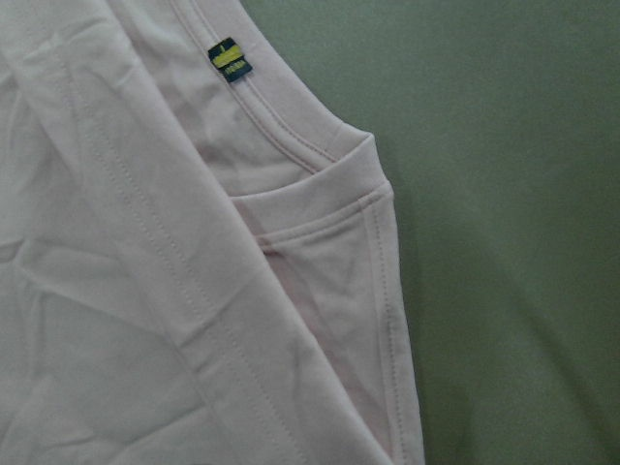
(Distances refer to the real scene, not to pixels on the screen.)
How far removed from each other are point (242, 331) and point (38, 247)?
0.09m

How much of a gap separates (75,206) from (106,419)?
83 mm

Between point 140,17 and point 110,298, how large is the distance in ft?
0.38

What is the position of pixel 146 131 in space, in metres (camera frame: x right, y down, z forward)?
(-0.064, -0.039, 0.174)

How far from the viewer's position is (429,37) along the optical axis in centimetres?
17.6

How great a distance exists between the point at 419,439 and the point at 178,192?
129 millimetres

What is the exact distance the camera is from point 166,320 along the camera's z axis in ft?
0.56

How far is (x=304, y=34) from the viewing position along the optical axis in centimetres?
18.0

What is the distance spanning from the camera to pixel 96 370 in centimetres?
17.2

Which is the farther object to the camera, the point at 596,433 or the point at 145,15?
the point at 145,15

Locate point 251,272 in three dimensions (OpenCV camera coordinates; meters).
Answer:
(-0.023, 0.016, 0.170)

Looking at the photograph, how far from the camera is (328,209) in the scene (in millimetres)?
172

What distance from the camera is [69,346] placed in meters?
0.17

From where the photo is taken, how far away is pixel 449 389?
0.541 ft

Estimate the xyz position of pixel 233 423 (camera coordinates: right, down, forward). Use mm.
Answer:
(-29, 72, 167)

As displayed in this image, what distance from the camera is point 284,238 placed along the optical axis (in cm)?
17.2

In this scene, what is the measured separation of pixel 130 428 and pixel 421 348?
11.4 cm

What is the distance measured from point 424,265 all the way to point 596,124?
84 millimetres

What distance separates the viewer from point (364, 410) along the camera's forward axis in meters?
0.17
